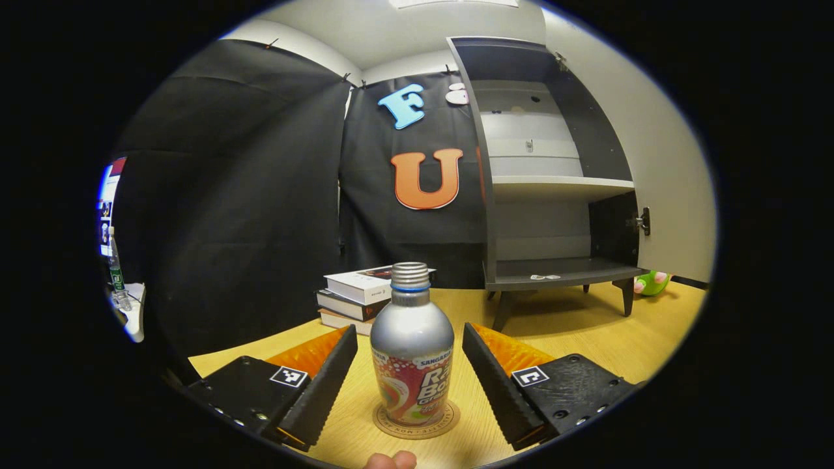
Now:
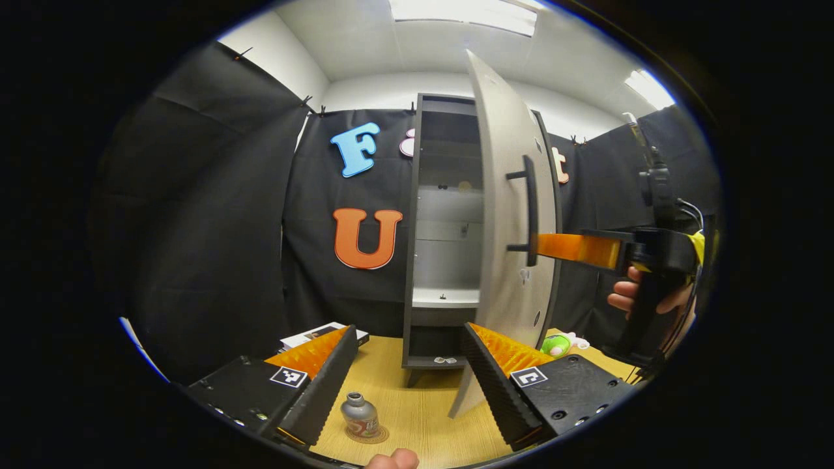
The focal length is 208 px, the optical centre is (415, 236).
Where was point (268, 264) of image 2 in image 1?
[324, 215]
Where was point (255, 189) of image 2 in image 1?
[307, 144]
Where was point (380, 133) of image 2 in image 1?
[424, 91]
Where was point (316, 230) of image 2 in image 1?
[374, 178]
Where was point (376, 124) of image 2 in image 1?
[419, 84]
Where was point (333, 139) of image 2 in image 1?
[381, 102]
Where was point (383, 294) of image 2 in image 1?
[453, 234]
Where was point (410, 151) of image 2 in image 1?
[457, 98]
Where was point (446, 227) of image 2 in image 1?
[512, 145]
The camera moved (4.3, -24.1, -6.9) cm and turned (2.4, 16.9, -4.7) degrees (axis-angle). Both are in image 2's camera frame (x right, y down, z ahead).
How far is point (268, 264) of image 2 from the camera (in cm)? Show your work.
In image 1: (324, 215)
Lens distortion: too large to triangulate
Estimated depth ≈ 72.7 cm
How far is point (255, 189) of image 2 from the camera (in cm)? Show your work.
In image 1: (307, 144)
Lens distortion: too large to triangulate
Estimated depth ≈ 65.7 cm
